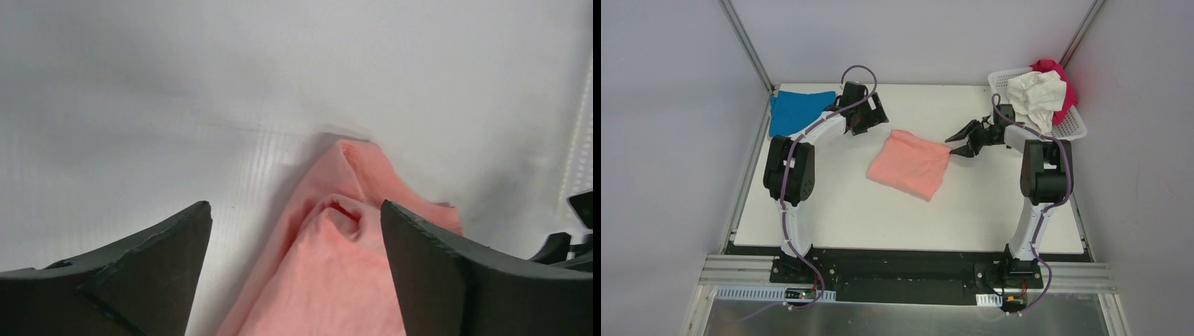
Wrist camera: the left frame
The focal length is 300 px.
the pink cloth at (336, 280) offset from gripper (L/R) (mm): right: 33
